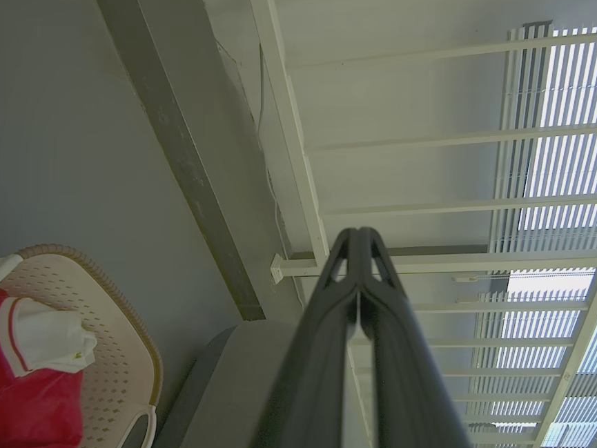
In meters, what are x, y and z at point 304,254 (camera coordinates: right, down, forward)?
(0.020, 0.107, 1.214)

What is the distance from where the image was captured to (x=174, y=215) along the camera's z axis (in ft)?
2.516

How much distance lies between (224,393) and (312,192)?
19.47 inches

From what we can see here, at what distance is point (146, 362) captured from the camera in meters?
0.498

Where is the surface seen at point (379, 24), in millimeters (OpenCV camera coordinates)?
(193, -485, 786)

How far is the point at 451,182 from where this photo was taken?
980 millimetres

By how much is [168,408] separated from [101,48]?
67.1 centimetres

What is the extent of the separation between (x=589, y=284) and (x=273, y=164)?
42.20 inches

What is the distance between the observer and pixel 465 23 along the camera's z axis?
2.463ft

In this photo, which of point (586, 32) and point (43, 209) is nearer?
point (43, 209)

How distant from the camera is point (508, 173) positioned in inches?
31.95

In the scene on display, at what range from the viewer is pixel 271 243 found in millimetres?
1076

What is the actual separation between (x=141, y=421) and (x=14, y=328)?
228mm

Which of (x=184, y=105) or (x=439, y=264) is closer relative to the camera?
(x=184, y=105)

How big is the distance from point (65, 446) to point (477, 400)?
1434mm

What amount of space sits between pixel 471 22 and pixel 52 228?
0.935 metres

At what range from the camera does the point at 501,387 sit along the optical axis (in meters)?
1.269

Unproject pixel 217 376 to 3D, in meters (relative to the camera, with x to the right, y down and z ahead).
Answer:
(-0.156, 0.294, 0.675)

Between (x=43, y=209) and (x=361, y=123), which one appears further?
(x=361, y=123)

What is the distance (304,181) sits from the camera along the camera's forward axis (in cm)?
86.0

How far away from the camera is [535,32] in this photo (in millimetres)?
721

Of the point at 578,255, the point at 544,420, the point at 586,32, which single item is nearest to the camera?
the point at 586,32

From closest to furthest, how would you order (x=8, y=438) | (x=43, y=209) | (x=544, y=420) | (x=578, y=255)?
(x=8, y=438) → (x=43, y=209) → (x=578, y=255) → (x=544, y=420)
